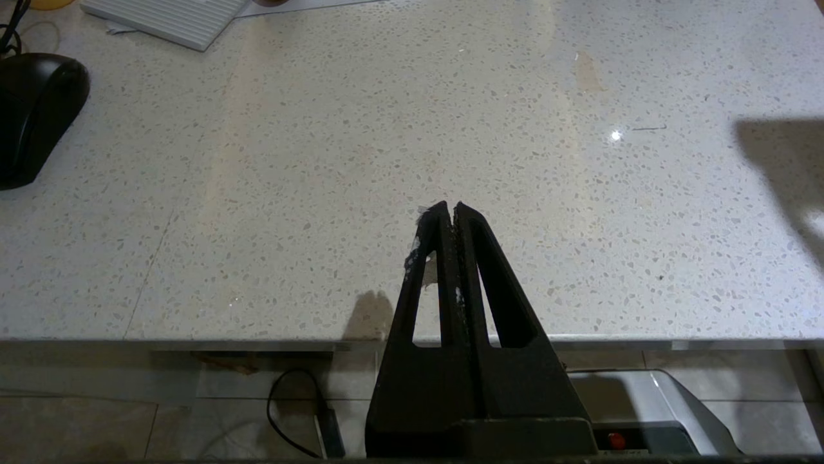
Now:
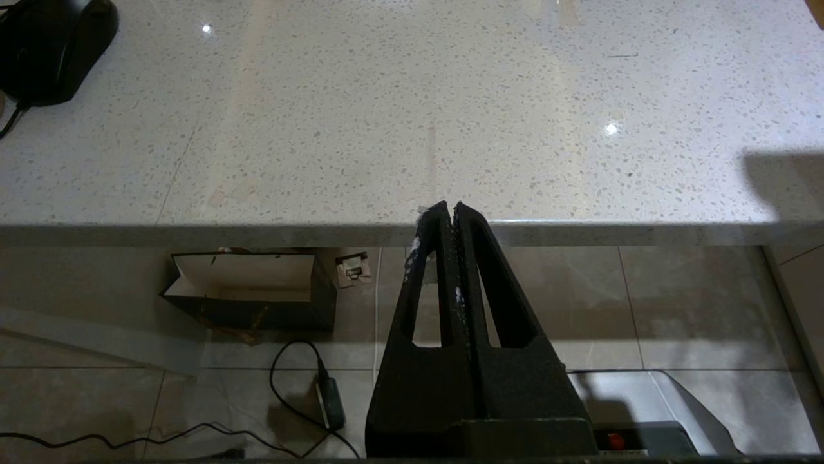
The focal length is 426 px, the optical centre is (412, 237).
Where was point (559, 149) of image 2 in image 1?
[580, 246]
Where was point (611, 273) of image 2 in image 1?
hidden
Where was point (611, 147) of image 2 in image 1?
[639, 243]
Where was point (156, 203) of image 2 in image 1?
[125, 312]
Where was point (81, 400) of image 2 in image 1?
[72, 432]
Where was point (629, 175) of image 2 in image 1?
[660, 278]
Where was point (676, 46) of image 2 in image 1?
[708, 116]
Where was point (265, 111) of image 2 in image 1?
[249, 197]
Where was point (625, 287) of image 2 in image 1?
hidden
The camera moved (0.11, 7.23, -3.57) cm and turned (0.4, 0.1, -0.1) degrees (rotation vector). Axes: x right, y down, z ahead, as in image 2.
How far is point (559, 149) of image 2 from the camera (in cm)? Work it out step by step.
Same point in image 1: (580, 246)
Lens distortion: small
Without the rotation = (580, 246) rotated by (-0.4, -0.1, 0.1) degrees = (579, 249)
Shift in y = 249 - 149 = 100 px
Pixels from centre = 249 - 237 = 12 px
Depth = (focal length × move down - pixels from centre × move ahead) / shift = (426 × 7.23 - 12 × (-3.57)) / 100 = (3079.98 - (-42.84)) / 100 = 3122.82 / 100 = 31.2 cm
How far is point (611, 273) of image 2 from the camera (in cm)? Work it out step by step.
Same point in image 1: hidden, so can't triangulate
Estimated depth ≈ 120.8 cm
